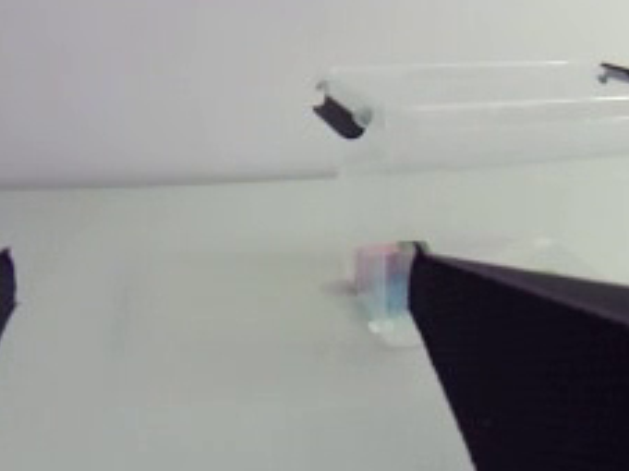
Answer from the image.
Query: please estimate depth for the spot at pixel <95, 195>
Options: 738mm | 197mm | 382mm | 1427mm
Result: 738mm
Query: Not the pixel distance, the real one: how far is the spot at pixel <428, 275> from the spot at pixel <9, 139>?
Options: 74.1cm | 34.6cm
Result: 74.1cm
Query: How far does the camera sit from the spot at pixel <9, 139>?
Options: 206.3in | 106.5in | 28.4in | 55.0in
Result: 28.4in
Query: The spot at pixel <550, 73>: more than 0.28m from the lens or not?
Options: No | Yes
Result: Yes
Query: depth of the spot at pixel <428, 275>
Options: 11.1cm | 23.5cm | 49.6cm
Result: 11.1cm
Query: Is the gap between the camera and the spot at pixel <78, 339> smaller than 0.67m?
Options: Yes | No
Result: Yes
